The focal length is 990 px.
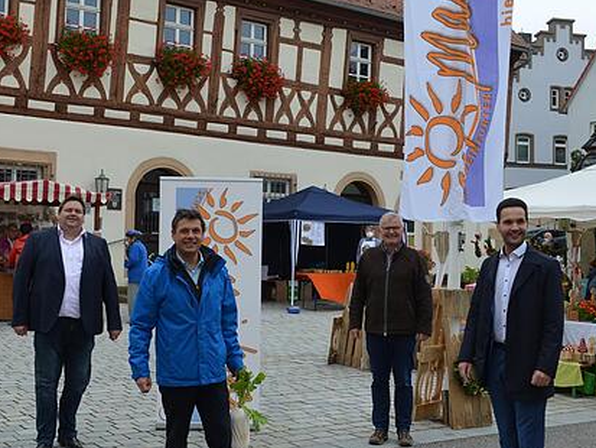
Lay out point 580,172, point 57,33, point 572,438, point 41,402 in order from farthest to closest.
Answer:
point 57,33 > point 580,172 > point 572,438 > point 41,402

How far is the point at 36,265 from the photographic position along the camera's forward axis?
6813 mm

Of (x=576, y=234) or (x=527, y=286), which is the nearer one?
(x=527, y=286)

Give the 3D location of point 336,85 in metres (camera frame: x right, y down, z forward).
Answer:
(0.91, -3.24, 23.21)

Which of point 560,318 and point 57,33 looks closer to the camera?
point 560,318

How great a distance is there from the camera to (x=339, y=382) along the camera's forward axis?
34.1 ft

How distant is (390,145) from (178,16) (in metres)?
6.62

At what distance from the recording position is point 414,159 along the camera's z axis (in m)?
8.58

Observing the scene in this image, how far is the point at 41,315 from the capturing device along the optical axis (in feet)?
22.0

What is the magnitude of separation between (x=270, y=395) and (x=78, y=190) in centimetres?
784

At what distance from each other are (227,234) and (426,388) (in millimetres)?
2207

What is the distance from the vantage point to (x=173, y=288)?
5.20 meters

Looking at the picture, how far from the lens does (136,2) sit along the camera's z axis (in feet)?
64.4

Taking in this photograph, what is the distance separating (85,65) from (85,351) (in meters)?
12.6

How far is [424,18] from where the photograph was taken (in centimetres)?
868

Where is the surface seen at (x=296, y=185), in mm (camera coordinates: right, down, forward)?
(-35, -871, 22481)

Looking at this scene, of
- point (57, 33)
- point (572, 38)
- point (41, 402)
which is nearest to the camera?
point (41, 402)

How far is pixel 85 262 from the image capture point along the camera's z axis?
6.85 metres

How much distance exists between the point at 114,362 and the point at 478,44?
5.38 m

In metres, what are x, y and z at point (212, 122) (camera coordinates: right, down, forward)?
(-1.81, -2.16, 20.93)

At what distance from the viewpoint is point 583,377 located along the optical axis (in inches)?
399

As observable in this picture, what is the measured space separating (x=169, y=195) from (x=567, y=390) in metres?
4.94

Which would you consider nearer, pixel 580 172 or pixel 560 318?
pixel 560 318
